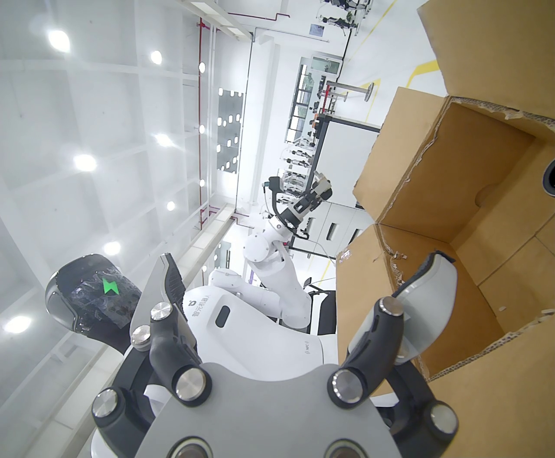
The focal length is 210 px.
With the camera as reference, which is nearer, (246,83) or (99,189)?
(99,189)

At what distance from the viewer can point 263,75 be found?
15.679 feet

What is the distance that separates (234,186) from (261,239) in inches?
234.32

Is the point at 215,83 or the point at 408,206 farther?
the point at 215,83

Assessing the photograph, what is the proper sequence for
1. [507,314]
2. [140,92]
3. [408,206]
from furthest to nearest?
1. [140,92]
2. [408,206]
3. [507,314]

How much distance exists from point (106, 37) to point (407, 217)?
14.508 feet

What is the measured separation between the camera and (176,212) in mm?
4997

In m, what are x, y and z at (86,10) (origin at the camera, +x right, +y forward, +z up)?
(-2.449, 2.389, 2.825)

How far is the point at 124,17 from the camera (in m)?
2.857

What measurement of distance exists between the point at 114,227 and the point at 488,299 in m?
4.581

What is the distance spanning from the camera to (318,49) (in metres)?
4.395

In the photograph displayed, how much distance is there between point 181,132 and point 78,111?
6.534 ft

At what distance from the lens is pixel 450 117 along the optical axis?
295 mm

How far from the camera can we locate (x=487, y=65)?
190 millimetres

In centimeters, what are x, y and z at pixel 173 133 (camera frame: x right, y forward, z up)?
(-211.3, 434.8, 191.2)

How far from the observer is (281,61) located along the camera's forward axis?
465.8cm

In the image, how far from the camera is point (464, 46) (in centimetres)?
21.0

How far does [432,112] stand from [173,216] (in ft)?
17.444

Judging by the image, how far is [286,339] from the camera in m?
0.496

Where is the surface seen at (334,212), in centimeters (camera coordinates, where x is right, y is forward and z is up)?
(32.2, 114.3, 7.0)

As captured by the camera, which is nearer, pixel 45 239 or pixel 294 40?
pixel 45 239

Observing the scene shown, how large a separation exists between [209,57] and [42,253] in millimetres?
4822

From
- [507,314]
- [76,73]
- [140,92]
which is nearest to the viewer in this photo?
[507,314]
